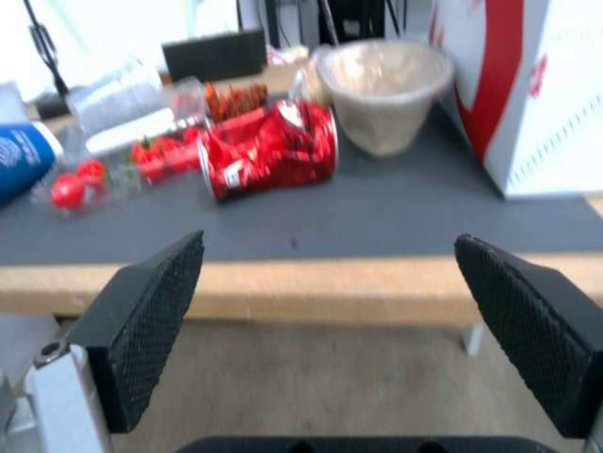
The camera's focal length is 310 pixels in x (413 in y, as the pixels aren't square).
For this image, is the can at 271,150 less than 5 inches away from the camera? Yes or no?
no
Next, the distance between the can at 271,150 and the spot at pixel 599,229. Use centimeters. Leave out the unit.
27.2
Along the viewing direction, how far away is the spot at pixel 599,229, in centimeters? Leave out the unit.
22.3
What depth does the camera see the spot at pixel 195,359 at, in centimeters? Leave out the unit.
114.4
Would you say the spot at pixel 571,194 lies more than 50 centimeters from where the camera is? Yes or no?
no
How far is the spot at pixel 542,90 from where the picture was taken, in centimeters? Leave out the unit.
22.0
